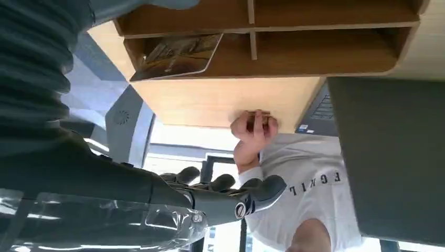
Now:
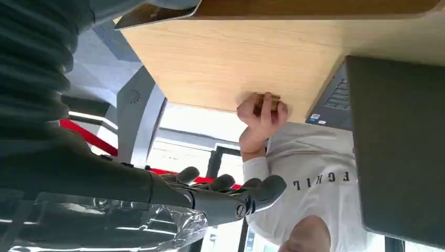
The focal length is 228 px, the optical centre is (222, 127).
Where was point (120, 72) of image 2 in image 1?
[104, 92]
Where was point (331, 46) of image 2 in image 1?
hidden
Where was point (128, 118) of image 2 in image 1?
[119, 137]
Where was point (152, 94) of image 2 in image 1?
[141, 112]
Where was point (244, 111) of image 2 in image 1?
[237, 127]
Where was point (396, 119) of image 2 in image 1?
[376, 133]
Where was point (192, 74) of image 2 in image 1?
[186, 99]
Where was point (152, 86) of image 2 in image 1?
[141, 104]
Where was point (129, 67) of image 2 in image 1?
[113, 86]
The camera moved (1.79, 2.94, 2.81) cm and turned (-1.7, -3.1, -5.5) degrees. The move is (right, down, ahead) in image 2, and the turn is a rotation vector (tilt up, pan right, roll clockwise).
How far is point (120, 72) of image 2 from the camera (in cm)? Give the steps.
Match in image 1: (104, 92)
Lens distortion: small
With the camera's turn undone = (104, 92) rotated by (1.7, 3.1, 5.5) degrees = (123, 76)
Parallax in y = 76 − 72 = 4 px, too small to triangulate
Estimated depth ≈ 219.9 cm
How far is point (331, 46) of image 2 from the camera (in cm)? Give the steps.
Match in image 1: hidden, so can't triangulate
Estimated depth ≈ 33.2 cm
